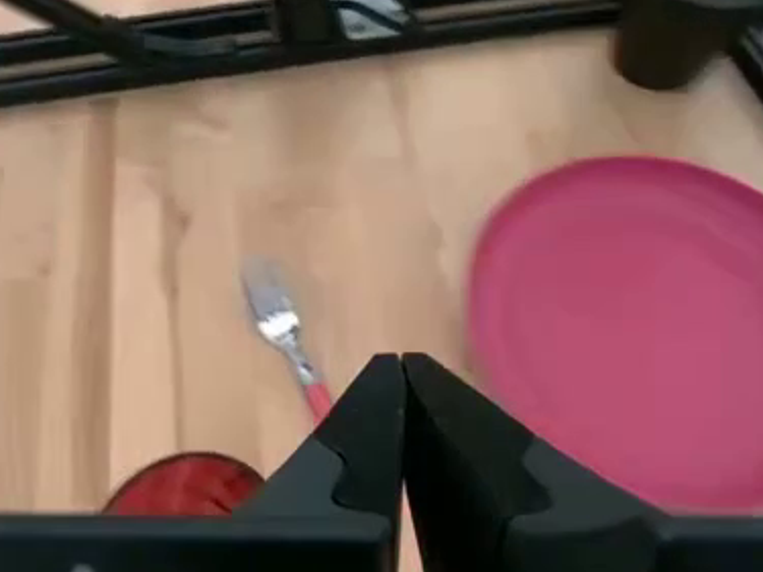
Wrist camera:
1. Determine the axial distance between the fingertips and the plate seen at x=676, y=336.
28.9 centimetres.
2. Tell me which way, left or right, the TCP should go for the plate.
Right.
